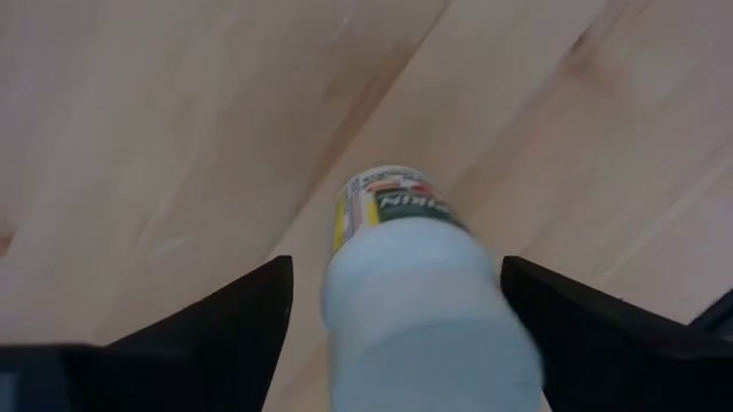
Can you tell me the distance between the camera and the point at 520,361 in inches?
2.76

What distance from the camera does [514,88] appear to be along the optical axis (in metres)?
0.143

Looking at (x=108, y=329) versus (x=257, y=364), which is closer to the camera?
(x=257, y=364)

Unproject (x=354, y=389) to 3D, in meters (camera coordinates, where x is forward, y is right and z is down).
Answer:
(0.067, -0.003, 0.033)

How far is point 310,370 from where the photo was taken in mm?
192

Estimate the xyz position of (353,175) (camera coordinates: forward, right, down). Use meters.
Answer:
(0.153, -0.006, -0.014)

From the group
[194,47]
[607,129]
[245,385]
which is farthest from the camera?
[607,129]

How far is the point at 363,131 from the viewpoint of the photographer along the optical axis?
0.479 ft

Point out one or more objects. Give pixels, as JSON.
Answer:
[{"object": "white aspirin bottle", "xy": [418, 291]}]

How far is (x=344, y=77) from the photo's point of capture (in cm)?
13.8

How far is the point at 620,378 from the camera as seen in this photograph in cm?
6.4

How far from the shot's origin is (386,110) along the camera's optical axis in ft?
0.470

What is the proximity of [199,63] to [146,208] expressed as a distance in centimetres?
6.5

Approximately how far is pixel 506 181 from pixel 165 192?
14.2 centimetres

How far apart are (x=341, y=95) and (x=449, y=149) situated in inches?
1.89

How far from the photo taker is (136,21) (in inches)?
5.00

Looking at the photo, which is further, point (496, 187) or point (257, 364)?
point (496, 187)
